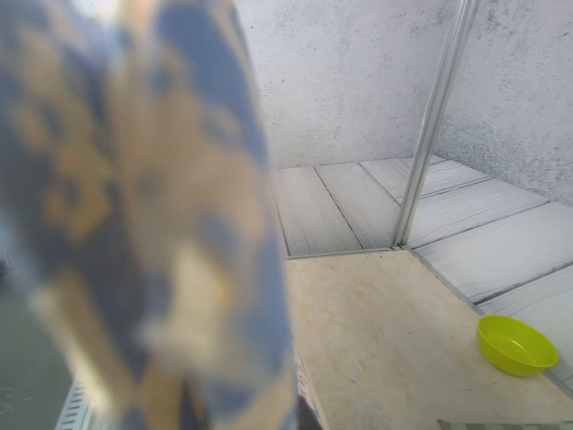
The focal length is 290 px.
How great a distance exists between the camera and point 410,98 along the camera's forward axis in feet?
2.53

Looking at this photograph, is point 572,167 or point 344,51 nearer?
point 572,167

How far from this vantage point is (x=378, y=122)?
777 millimetres

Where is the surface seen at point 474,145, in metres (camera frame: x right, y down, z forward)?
(0.411, -0.140, 0.740)

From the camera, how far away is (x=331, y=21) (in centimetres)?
64.9

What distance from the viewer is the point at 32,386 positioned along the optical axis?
410 millimetres

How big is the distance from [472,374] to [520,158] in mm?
403

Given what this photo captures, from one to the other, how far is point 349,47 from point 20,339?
88.4 cm

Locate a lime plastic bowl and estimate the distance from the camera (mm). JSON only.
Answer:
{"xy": [517, 347], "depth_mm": 571}

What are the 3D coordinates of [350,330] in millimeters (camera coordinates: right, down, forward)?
(121, 216, 586)

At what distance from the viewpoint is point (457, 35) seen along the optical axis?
0.71 meters

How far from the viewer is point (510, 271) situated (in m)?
0.65

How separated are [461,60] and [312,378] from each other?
717 millimetres

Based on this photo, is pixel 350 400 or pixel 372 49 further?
pixel 372 49

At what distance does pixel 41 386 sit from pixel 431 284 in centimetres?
81.8

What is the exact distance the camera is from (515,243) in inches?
25.50

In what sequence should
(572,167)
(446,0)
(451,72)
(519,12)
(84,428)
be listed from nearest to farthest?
(84,428)
(572,167)
(519,12)
(446,0)
(451,72)

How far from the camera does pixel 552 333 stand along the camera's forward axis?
56.5cm
